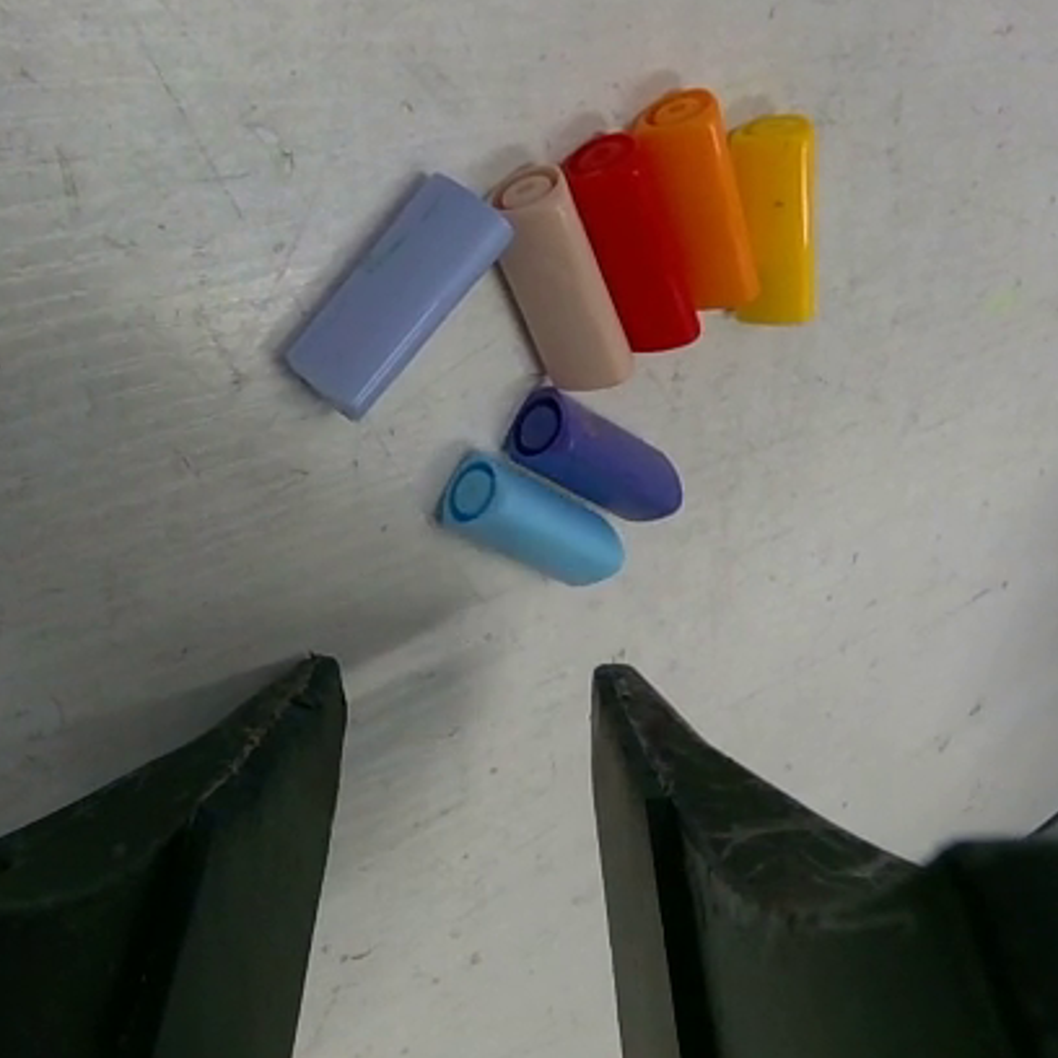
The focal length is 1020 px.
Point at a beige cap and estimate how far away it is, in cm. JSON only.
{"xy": [564, 276], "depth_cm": 13.6}
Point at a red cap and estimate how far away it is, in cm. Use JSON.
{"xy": [631, 242], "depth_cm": 13.8}
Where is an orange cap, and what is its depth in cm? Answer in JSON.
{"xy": [696, 198], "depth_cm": 14.1}
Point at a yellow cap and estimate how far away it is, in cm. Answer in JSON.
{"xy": [779, 213], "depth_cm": 15.3}
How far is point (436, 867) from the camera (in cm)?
18.9
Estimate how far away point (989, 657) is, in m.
0.30
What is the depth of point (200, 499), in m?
0.13
